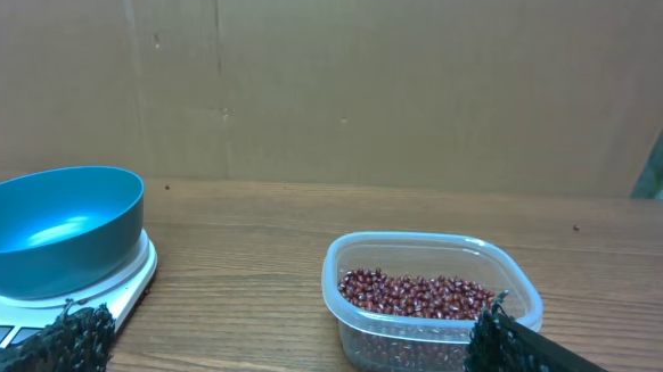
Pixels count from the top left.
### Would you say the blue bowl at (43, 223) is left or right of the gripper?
From what I can see, left.

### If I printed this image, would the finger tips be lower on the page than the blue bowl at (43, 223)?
Yes.

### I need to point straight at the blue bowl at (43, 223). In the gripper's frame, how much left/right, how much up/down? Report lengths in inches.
Go 10.8 inches to the left and 4.9 inches down.

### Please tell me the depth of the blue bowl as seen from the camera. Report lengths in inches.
Somewhere near 15.7 inches.

